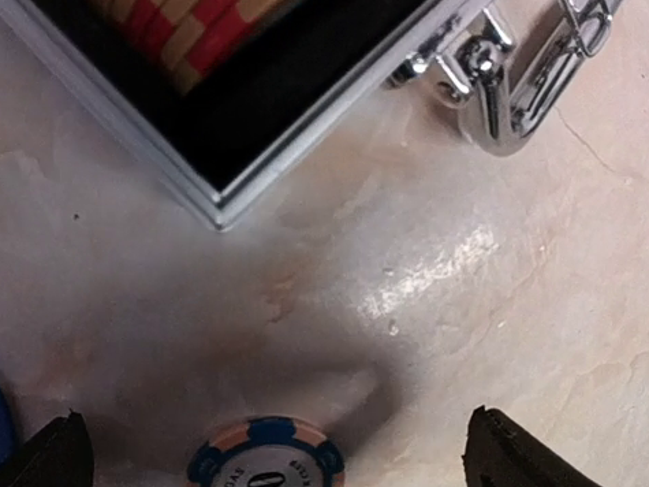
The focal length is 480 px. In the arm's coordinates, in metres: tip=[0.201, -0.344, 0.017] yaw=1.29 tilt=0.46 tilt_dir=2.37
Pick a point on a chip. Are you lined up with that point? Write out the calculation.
Chip: pixel (271, 475)
Going straight down, the gripper lands at: (265, 422)
Gap right in the image ≈ 0.000 m
Gap up in the image ≈ -0.016 m
Image right, in the arm's axes = (cos(yaw), sin(yaw)) = (cos(1.29), sin(1.29)) = (0.277, 0.961)
Image up, in the arm's axes = (-sin(yaw), cos(yaw)) = (-0.961, 0.277)
Move = gap right * image right + gap up * image up = 0.000 * (0.277, 0.961) + (-0.016) * (-0.961, 0.277) = (0.015, -0.004) m
Goal = tip + move = (0.201, -0.344) + (0.015, -0.004) = (0.216, -0.348) m
Length of the move = sqrt(0.015^2 + (-0.004)^2) = 0.016 m
Lined up (within 0.02 m)? 0.016 < 0.02, so yes
